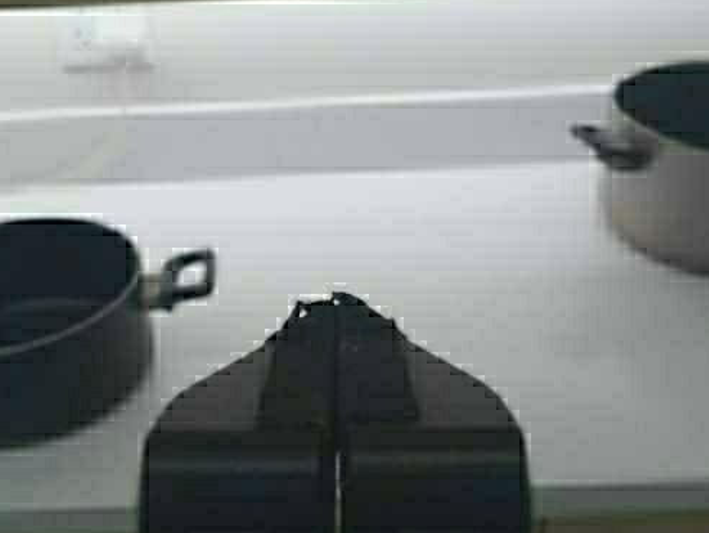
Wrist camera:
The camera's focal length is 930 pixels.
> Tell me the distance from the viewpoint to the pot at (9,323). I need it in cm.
Depth: 85.2 centimetres.
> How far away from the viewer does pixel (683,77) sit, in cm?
The depth is 102.7 centimetres.
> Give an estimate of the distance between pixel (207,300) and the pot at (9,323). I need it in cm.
About 17.9 centimetres.
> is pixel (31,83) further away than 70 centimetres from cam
yes
